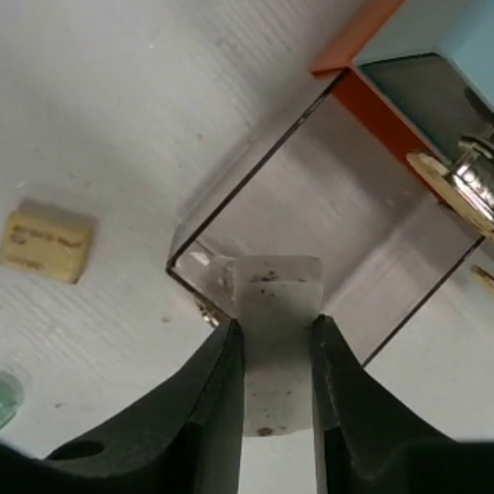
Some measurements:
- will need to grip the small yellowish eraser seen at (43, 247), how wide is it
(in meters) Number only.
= 0.022
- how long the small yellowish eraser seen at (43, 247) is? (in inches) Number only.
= 1.3
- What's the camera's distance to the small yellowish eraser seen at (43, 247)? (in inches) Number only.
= 9.6
